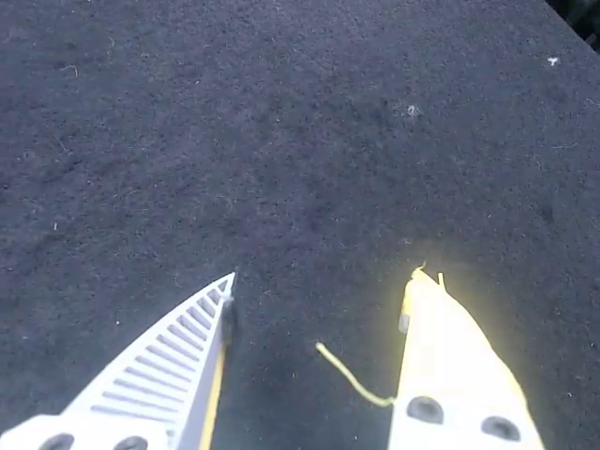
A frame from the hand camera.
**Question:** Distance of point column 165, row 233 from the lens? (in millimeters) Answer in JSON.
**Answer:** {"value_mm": 180}

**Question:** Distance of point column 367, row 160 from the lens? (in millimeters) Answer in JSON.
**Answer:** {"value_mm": 229}

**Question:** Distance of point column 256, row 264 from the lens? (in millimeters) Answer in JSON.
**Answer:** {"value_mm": 187}

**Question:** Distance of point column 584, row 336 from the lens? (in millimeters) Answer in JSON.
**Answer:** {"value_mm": 220}

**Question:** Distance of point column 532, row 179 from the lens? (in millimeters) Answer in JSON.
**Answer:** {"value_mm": 258}

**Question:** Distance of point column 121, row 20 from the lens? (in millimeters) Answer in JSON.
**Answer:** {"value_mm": 223}

